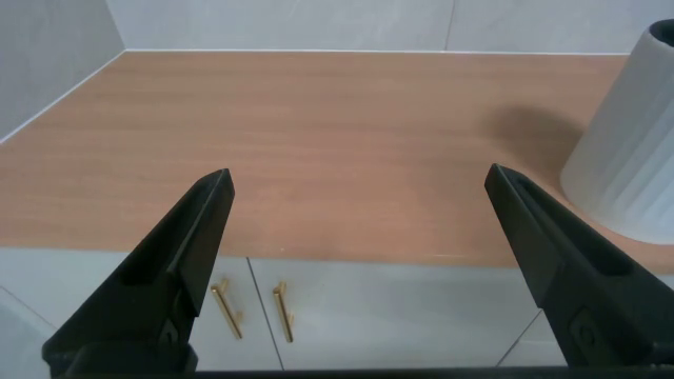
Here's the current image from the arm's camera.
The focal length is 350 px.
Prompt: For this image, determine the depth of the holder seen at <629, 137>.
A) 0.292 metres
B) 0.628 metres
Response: A

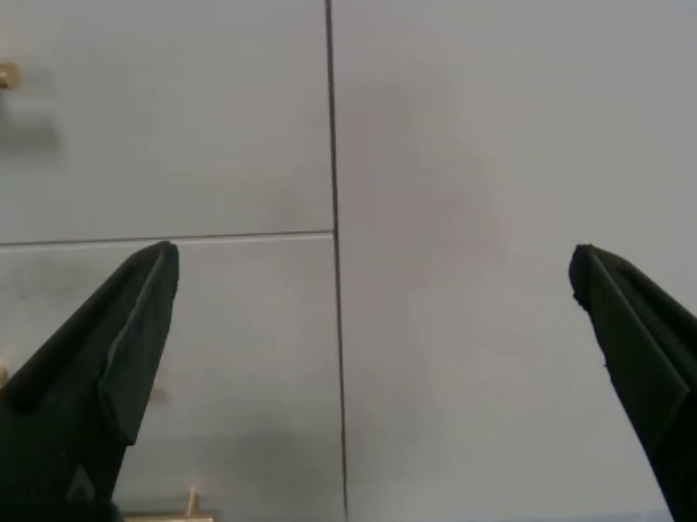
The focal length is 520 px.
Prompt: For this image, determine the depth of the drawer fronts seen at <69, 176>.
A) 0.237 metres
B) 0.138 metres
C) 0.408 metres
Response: A

